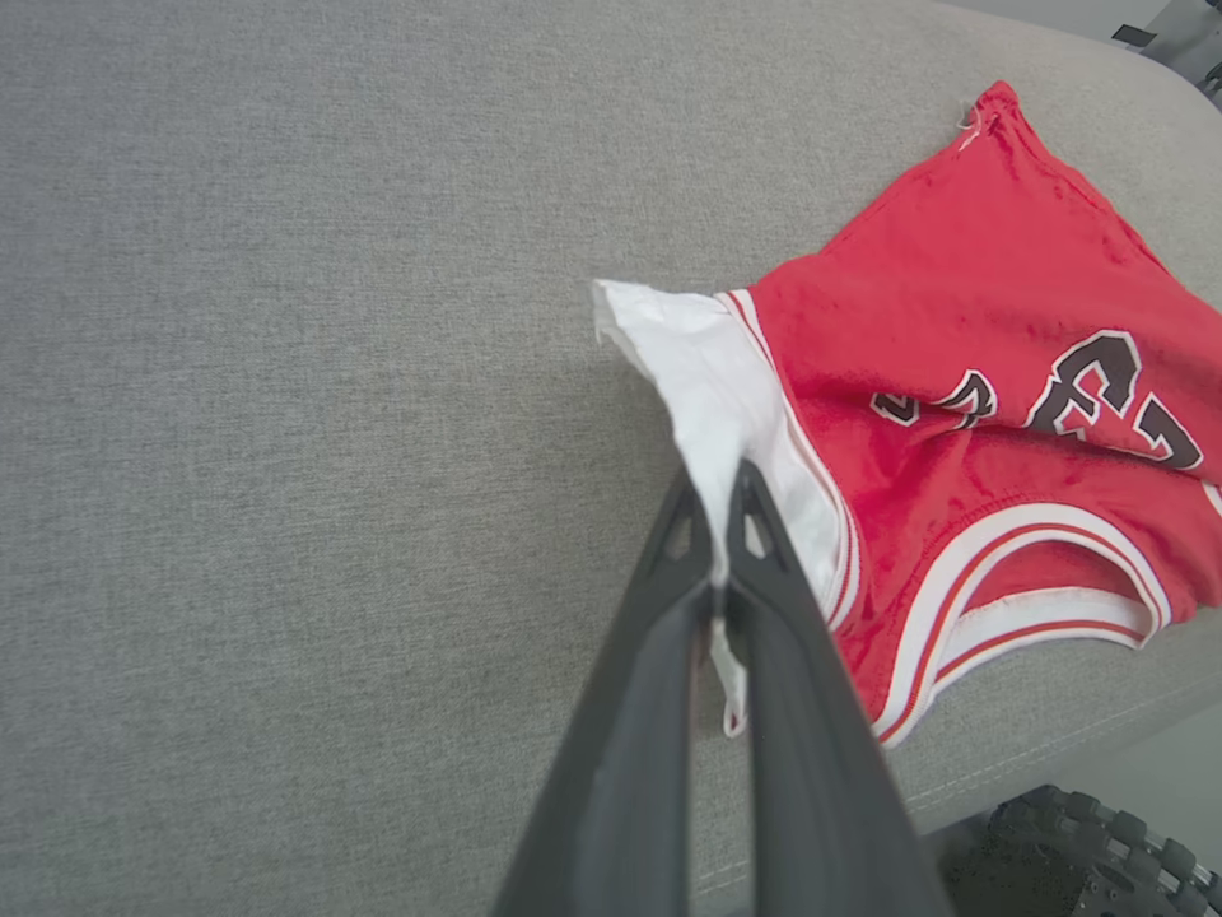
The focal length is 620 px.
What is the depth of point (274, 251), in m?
0.211
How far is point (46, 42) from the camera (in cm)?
21.7
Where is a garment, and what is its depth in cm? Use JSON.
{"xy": [1026, 434], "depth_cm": 27.7}
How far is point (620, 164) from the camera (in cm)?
27.1
